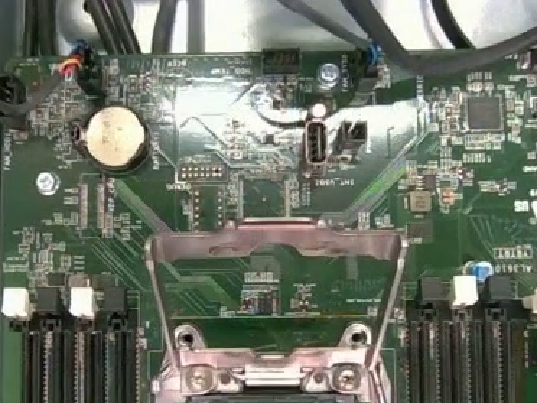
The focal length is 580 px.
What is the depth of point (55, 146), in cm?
19.2
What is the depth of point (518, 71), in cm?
19.2
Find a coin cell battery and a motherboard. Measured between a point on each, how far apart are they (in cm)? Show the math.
Coin cell battery: at (116, 137), depth: about 18.6 cm
Motherboard: at (481, 205), depth: about 18.9 cm
Gap across the image: about 12.2 cm
Depth gap = 18.9 - 18.6 = 0.3 cm
Total distance = sqrt(gap across the image^2 + depth gap^2) = sqrt(12.2^2 + 0.3^2) = 12.2 cm
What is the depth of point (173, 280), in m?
0.187
